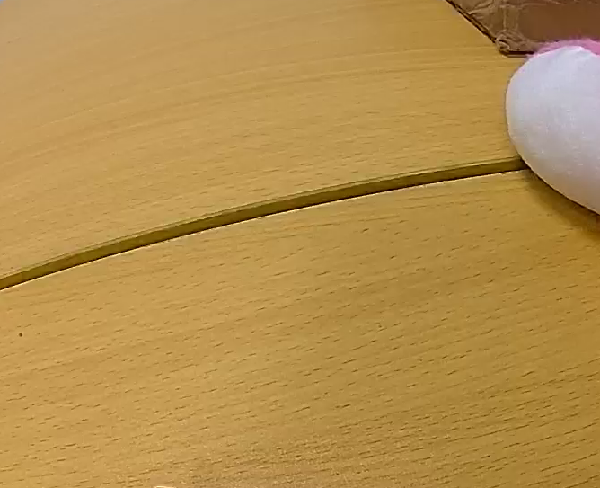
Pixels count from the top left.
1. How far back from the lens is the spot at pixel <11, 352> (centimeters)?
Close to 16.0 cm.
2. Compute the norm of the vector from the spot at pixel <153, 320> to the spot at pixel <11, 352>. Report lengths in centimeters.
That's roughly 5.3 cm.
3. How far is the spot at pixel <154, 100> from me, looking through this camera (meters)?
Roughly 0.254 m from the viewpoint.
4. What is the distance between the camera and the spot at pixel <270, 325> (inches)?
Maybe 5.8 in.
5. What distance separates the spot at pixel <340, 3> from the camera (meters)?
Roughly 0.309 m from the viewpoint.
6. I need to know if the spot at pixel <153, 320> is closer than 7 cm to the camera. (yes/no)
No.
